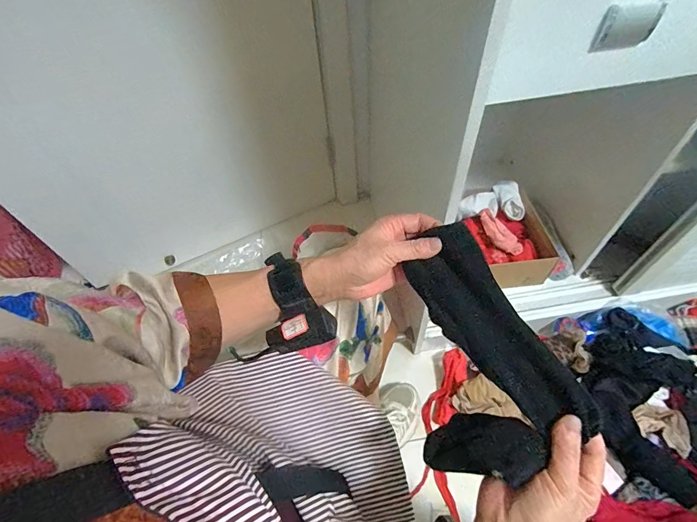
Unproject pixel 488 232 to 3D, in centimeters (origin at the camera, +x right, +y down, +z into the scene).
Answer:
(35.7, -7.3, 95.3)

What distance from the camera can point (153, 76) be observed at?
909 mm

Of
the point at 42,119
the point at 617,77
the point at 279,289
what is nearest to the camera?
the point at 279,289

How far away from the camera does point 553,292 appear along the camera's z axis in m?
0.95

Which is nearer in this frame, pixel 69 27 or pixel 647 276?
pixel 69 27

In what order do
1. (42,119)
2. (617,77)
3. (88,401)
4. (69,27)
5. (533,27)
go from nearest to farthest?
(88,401) < (533,27) < (617,77) < (69,27) < (42,119)

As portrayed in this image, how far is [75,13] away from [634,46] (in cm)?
89.4

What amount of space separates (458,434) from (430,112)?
938mm

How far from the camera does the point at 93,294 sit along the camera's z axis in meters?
0.31

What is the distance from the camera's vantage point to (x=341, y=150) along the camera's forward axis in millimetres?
1186

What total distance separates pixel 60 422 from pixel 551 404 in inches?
14.06

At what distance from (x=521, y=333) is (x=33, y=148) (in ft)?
3.41

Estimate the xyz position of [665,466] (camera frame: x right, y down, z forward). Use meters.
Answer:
(0.630, 0.408, 0.740)

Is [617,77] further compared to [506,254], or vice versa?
[506,254]

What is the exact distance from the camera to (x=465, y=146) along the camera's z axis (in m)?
0.45

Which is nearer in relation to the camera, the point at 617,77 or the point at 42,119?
the point at 617,77

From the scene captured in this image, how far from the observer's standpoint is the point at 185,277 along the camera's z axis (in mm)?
383

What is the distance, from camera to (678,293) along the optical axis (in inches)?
37.94

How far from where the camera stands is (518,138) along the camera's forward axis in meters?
1.12

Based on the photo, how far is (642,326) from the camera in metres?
0.88

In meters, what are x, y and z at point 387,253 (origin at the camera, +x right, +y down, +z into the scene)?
(0.039, -0.007, 0.369)

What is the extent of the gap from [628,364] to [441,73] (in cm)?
83.7

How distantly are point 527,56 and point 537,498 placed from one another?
19.67 inches
